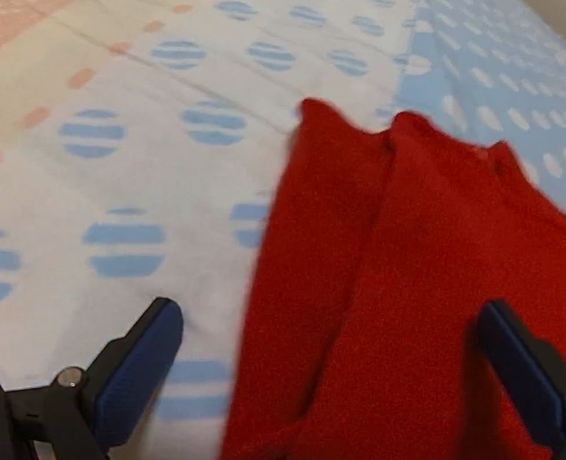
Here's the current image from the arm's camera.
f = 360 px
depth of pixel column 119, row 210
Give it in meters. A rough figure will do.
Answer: roughly 0.12 meters
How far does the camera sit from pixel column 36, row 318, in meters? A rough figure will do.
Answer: roughly 0.10 meters
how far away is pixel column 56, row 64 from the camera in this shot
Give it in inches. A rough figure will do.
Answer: roughly 6 inches
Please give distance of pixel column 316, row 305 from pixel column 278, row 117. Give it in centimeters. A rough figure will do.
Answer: roughly 10 centimeters
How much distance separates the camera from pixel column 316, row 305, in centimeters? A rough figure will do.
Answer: roughly 12 centimeters
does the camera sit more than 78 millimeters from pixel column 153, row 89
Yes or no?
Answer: yes
